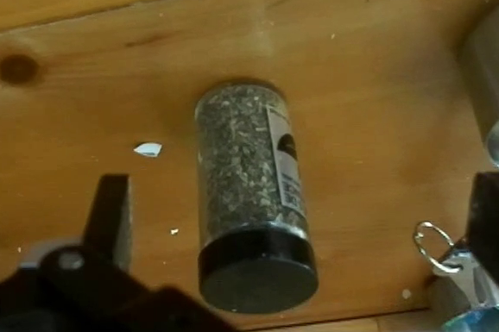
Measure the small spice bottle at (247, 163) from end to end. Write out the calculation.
Physical size ≈ 9.7 cm
Opposite edges: (240, 82), (261, 313)
Apparent size = sqrt((261 - 240)^2 + (313 - 82)^2) = 232 px
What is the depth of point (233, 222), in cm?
23.3
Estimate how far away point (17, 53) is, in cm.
26.3
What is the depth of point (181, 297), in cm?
9.6
